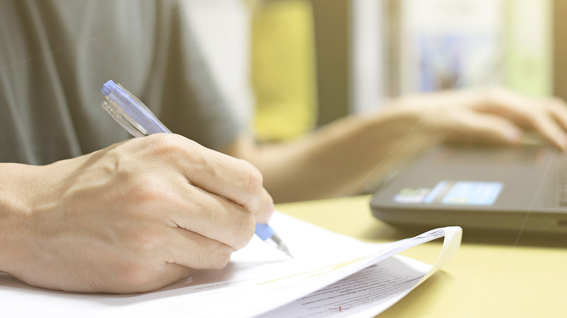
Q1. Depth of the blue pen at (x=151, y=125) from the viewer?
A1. About 17.7 inches

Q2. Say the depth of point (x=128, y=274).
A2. About 16.6 inches

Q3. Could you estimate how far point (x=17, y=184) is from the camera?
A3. About 17.3 inches

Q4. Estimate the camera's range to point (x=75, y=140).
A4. About 19.3 inches

